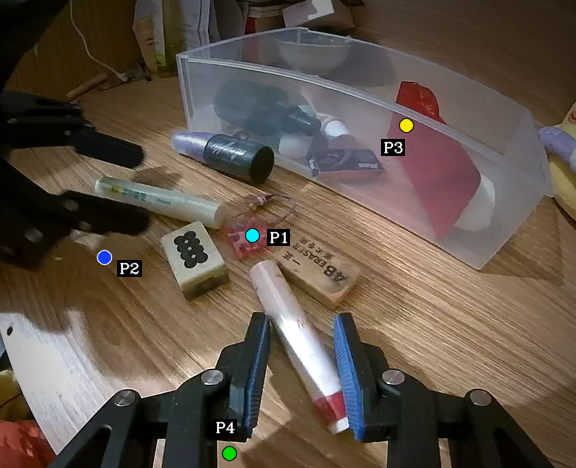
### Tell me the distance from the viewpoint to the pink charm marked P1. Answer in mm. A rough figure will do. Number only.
162

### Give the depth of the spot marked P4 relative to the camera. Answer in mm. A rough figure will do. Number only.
90

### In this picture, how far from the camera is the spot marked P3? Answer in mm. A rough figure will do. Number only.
128

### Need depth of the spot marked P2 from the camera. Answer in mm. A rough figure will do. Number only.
153

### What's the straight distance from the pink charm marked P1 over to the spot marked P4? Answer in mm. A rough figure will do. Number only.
112

